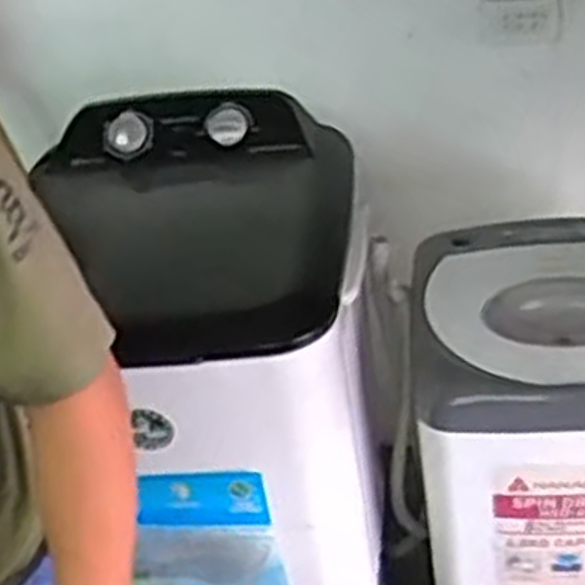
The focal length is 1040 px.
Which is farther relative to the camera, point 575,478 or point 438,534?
point 438,534

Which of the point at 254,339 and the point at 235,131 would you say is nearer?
the point at 254,339

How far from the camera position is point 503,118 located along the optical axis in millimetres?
1822

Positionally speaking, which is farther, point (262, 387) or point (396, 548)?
point (396, 548)

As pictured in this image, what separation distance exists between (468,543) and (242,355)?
1.537 ft

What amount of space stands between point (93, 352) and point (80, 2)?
112.0 cm

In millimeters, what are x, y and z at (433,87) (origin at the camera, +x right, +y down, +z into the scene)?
(245, -353, 1812)

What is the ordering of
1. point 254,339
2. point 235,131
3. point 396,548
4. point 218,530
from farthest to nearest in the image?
point 396,548 → point 235,131 → point 218,530 → point 254,339

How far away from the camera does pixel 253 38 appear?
1.79 meters

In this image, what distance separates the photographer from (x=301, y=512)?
1356mm

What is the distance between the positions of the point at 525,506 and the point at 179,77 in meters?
1.00

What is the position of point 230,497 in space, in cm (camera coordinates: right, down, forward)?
(-7.9, 26.1, 132.1)

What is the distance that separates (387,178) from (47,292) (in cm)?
129.6

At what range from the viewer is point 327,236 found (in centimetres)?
151.7

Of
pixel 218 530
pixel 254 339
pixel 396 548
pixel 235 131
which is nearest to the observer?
pixel 254 339

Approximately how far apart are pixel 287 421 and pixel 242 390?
78mm

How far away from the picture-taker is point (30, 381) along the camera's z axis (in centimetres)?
79.9

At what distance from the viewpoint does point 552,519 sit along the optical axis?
136.3 centimetres

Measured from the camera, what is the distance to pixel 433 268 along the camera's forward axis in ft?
4.86

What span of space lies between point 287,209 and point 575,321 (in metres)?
0.44

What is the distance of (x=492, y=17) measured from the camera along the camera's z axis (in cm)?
162.9

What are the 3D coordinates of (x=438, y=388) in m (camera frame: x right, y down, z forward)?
(0.187, 0.123, 1.318)

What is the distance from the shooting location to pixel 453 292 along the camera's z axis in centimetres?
140.9
